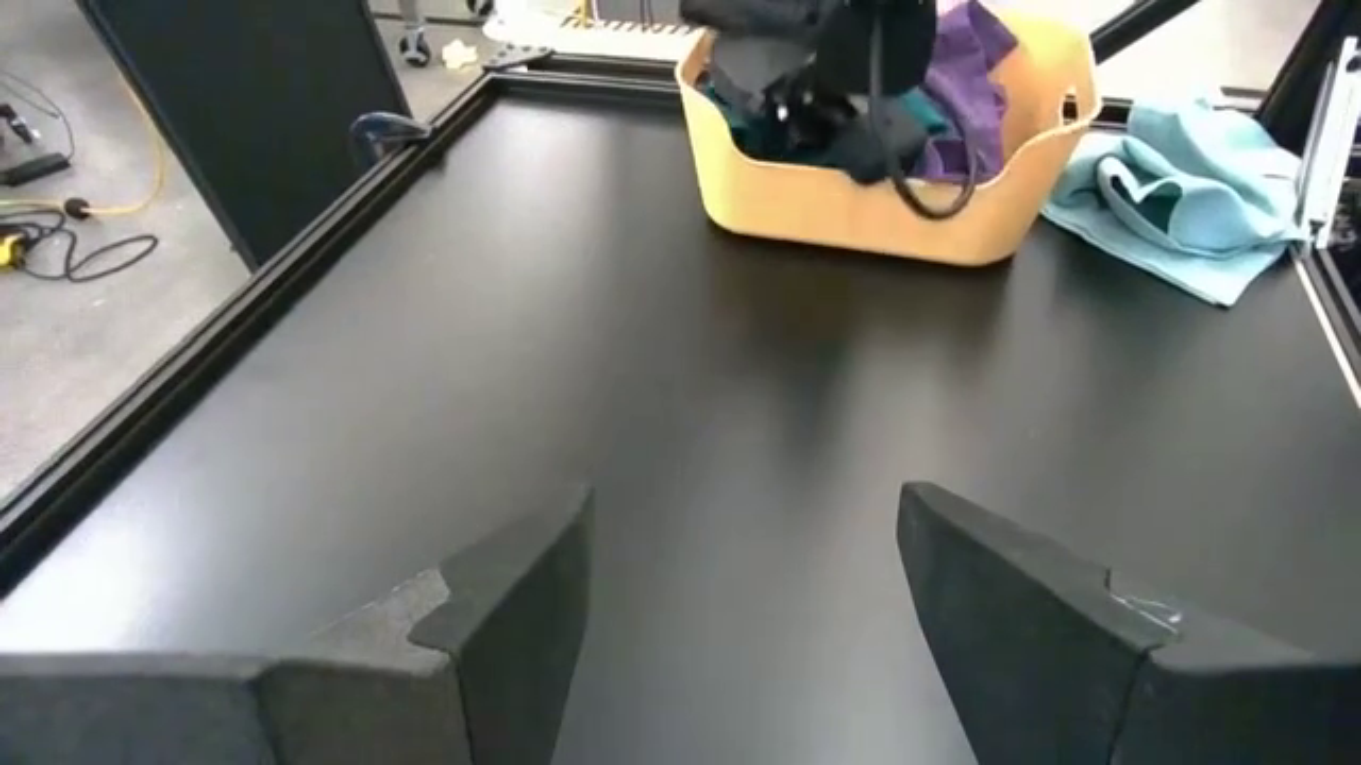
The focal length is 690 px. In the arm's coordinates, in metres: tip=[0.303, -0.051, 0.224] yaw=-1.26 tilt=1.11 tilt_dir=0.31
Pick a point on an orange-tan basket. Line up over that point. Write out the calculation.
Orange-tan basket: at (896, 202)
Where the gripper would land: below the picture
Gap right in the picture ≈ 0.135 m
Gap up in the picture ≈ 0.360 m
Picture right, in the arm's axes = (cos(yaw), sin(yaw)) = (cos(-1.26), sin(-1.26)) = (0.306, -0.952)
Picture up, in the arm's axes = (-sin(yaw), cos(yaw)) = (0.952, 0.306)
Move = gap right × picture right + gap up × picture up = 0.135 × (0.306, -0.952) + 0.360 × (0.952, 0.306) = (0.384, -0.018) m
Goal = tip + move = (0.303, -0.051) + (0.384, -0.018) = (0.687, -0.069) m
Length of the move = √(0.384² + (-0.018)²) = 0.384 m
Already lined up (within 0.02 m)? 0.384 ≥ 0.02, so no
